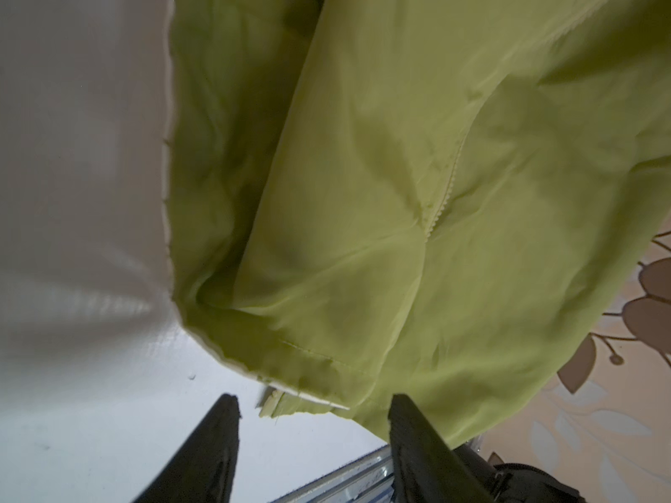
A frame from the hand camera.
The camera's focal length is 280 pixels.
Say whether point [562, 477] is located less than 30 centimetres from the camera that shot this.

No

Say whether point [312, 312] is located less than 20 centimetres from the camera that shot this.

Yes

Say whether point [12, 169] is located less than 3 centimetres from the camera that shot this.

No

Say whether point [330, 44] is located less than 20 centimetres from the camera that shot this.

Yes

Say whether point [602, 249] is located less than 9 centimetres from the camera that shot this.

No

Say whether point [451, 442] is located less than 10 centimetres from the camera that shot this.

No

